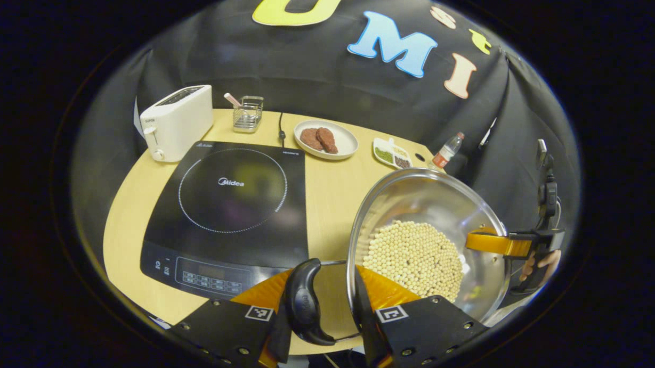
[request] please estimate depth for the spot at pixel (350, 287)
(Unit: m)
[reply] 0.099 meters
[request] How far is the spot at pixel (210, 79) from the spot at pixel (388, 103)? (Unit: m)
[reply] 0.526 meters
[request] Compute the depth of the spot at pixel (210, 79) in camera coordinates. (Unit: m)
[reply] 0.296 meters
